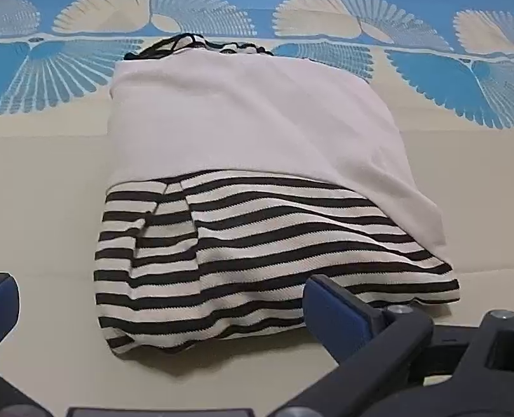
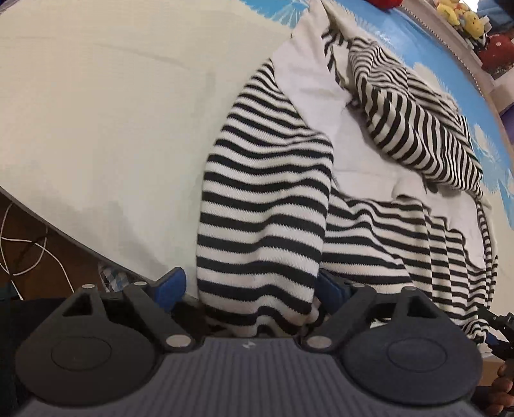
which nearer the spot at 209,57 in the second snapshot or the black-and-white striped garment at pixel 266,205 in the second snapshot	black-and-white striped garment at pixel 266,205 in the second snapshot
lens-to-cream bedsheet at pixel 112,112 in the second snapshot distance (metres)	0.184
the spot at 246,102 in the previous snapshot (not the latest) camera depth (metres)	0.387
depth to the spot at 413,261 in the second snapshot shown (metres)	0.225
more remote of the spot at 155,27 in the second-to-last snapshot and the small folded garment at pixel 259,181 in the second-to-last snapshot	spot at 155,27 in the second-to-last snapshot
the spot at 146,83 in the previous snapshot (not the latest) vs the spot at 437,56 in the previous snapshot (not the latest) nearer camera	spot at 146,83 in the previous snapshot (not the latest)
